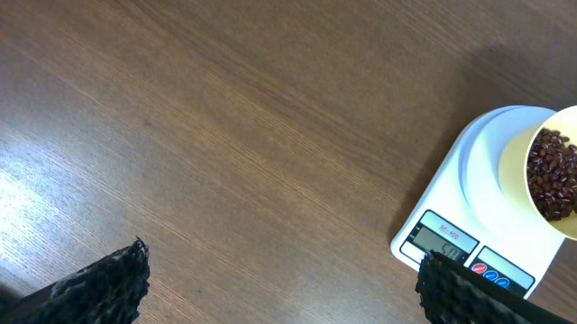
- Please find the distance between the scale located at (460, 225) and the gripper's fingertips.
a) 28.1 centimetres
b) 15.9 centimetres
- a
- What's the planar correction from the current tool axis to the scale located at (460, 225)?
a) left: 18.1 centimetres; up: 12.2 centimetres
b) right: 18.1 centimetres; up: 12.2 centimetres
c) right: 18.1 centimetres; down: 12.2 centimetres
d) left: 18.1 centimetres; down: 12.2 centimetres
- c
